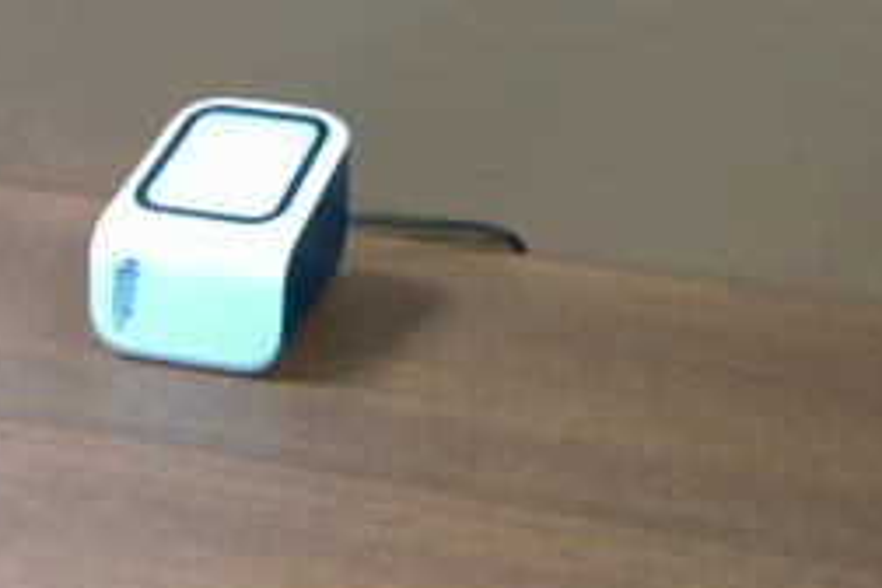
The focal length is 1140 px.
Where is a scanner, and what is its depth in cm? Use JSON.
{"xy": [222, 239], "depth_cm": 48.7}
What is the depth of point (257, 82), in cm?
62.3
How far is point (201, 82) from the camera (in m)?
0.629
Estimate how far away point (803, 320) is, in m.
0.597
